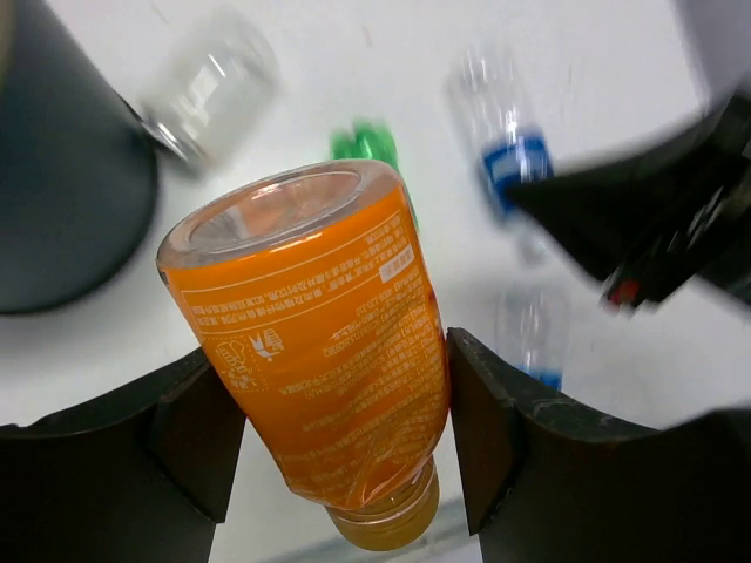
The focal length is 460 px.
If someone who confuses left with right were asked to point at the object on the left here, which would they point at, the orange bottle at (296,276) or the small bottle at (533,316)?
Answer:
the small bottle
Applying a synthetic depth-of-field filter focused right near the lens, which would lose more detail, the orange bottle at (296,276) or the small bottle at (533,316)?
Answer:
the small bottle
After rotating this photo by 180 degrees, is the orange bottle at (296,276) to the left or right of the small bottle at (533,316)?
Answer:
right
